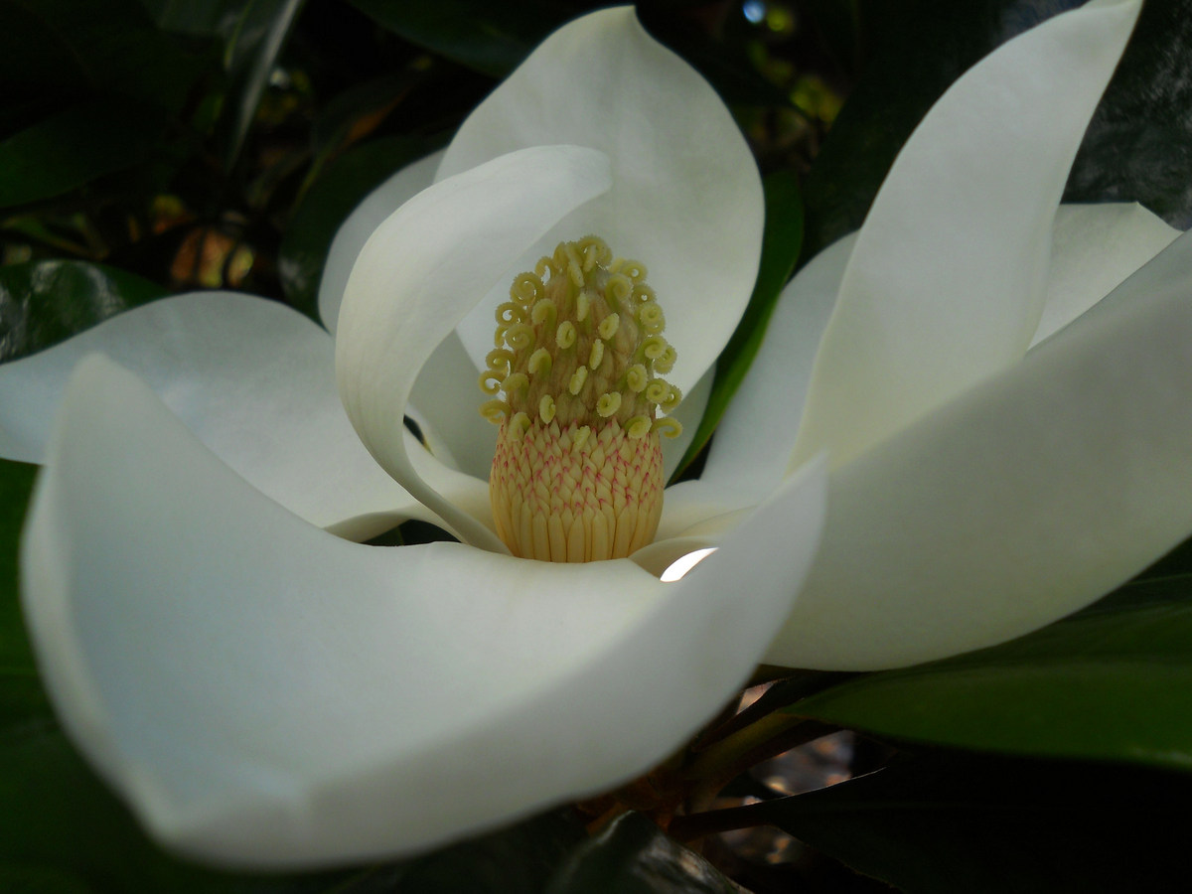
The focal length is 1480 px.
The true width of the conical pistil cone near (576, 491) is 0.8 inches.
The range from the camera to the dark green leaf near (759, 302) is 8.7 inches.
